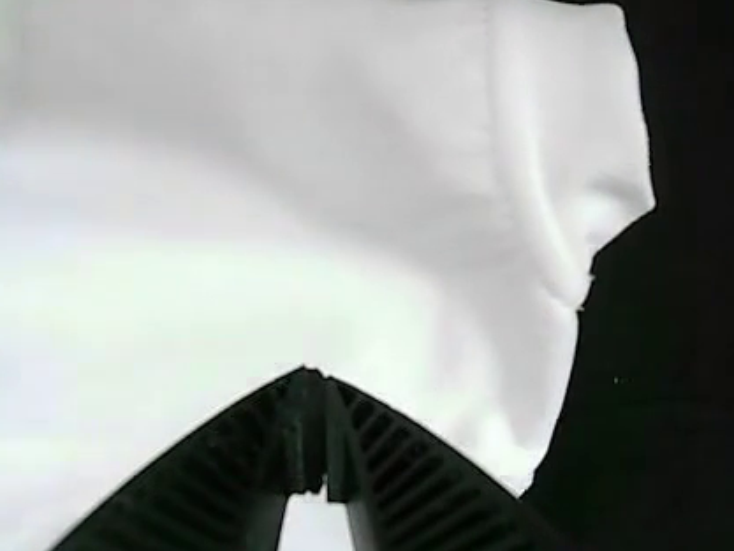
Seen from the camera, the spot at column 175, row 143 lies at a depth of 17.9 cm.
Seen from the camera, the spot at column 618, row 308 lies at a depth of 18.8 cm.
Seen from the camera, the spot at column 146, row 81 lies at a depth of 17.6 cm.
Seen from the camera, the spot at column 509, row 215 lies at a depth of 18.2 cm.
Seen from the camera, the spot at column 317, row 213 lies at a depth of 18.2 cm.
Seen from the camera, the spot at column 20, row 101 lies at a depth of 17.9 cm.
